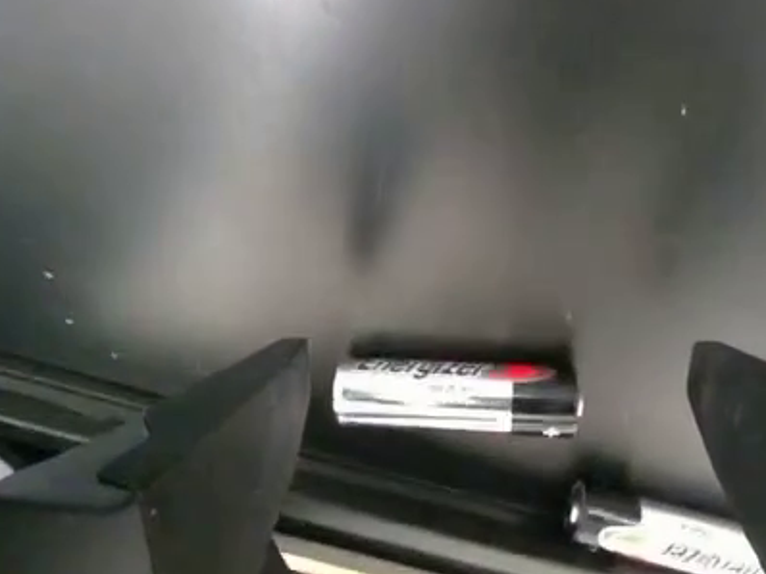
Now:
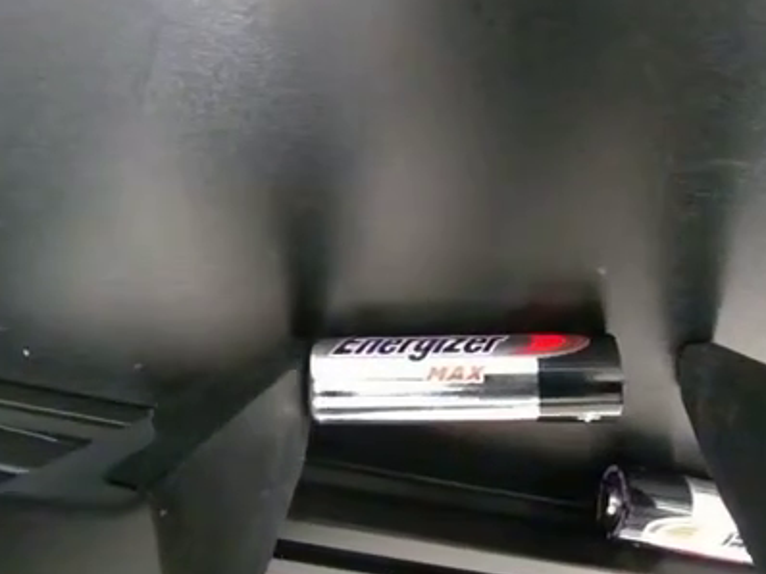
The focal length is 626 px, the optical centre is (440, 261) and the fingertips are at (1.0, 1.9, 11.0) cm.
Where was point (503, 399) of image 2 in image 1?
[484, 413]
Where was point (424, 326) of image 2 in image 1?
[432, 352]
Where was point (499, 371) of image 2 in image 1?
[482, 391]
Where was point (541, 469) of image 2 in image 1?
[520, 480]
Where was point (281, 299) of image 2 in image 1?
[323, 325]
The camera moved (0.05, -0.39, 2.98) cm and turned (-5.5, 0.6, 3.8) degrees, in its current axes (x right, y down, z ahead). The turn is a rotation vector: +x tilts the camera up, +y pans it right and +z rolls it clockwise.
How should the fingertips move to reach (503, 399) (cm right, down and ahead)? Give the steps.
In image 1: (484, 413)
Lens distortion: small
Corrected for the turn = (484, 413) rotated by (5.5, -0.6, -3.8) degrees = (484, 348)
Parallax in y = 348 − 399 = -51 px
Pixels from centre = 348 − 261 = 87 px
Depth = (focal length × move down − pixels from centre × move ahead) ÷ parallax = (626 × (-0.39) − 87 × 2.98) ÷ (-51) = (-244.14 − 259.26) ÷ (-51) = -503.4 ÷ (-51) = 9.9 cm
Right of the camera = (x − centre x) × depth ÷ focal length = (503 − 440) × 9.9 ÷ 626 = 1.0 cm
Down from the camera = (y − centre y) × depth ÷ focal length = (399 − 261) × 9.9 ÷ 626 = 2.2 cm
Offset = (right, down, depth) − fingertips = (1.0, 2.2, 9.9) − (1.0, 1.9, 11.0) = (0.0, 0.3, -1.1) cm
Between the fingers? yes
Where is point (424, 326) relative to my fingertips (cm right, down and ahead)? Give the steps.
In image 1: (432, 352)
Lens distortion: small
Corrected for the turn = (432, 352) rotated by (5.5, -0.6, -3.8) degrees = (430, 292)
Parallax in y = 292 − 326 = -34 px
Pixels from centre = 292 − 261 = 31 px
Depth = (focal length × move down − pixels from centre × move ahead) ÷ parallax = (626 × (-0.39) − 31 × 2.98) ÷ (-34) = (-244.14 − 92.38) ÷ (-34) = -336.52 ÷ (-34) = 9.9 cm
Right of the camera = (x − centre x) × depth ÷ focal length = (424 − 440) × 9.9 ÷ 626 = -0.3 cm
Down from the camera = (y − centre y) × depth ÷ focal length = (326 − 261) × 9.9 ÷ 626 = 1.0 cm
Offset = (right, down, depth) − fingertips = (-0.3, 1.0, 9.9) − (1.0, 1.9, 11.0) = (-1.3, -0.9, -1.1) cm
Between the fingers? maybe
